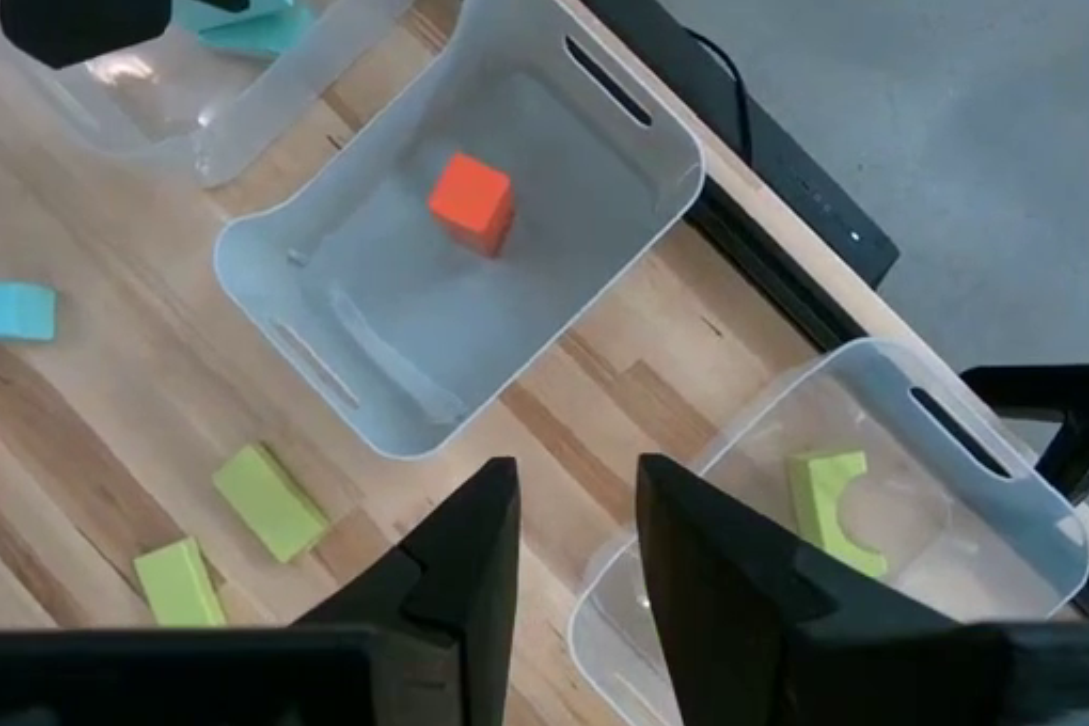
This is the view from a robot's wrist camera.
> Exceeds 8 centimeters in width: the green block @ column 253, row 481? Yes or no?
No
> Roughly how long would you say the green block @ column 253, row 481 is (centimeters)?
6.3 centimeters
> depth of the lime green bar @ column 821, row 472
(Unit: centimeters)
34.1 centimeters
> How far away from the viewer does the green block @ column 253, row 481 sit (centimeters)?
37.7 centimeters
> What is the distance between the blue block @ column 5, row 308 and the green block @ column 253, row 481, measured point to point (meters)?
0.163 meters
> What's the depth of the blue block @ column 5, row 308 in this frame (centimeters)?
37.1 centimeters
